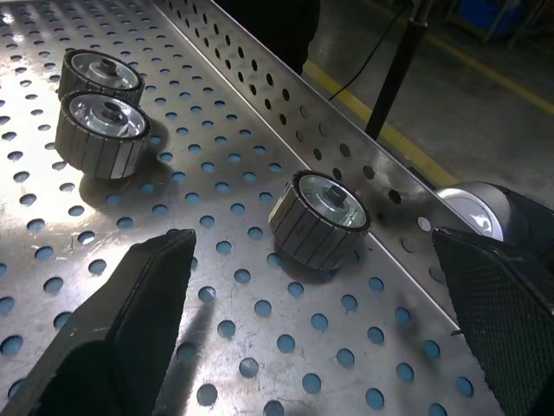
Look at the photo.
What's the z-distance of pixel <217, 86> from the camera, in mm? 221 millimeters
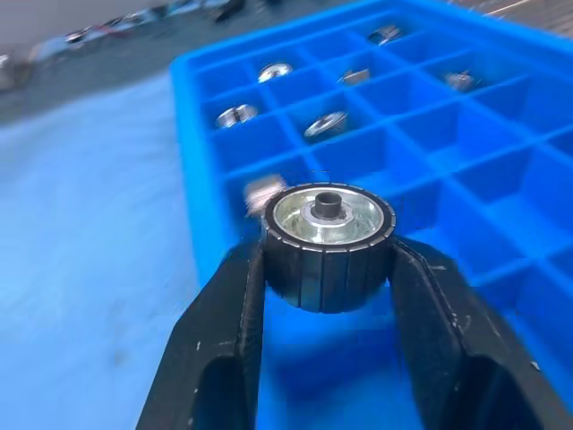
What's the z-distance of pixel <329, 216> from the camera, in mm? 108 millimeters
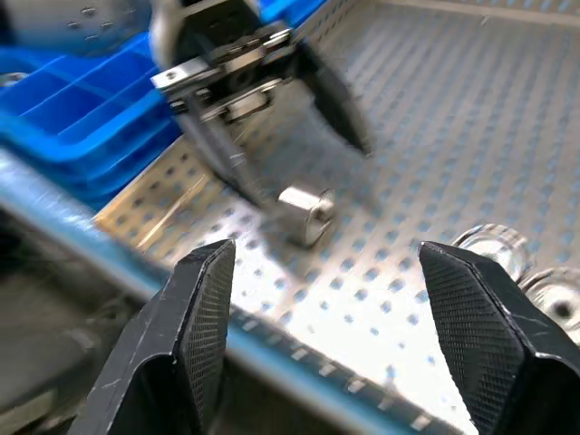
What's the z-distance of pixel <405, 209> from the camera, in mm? 229 millimeters
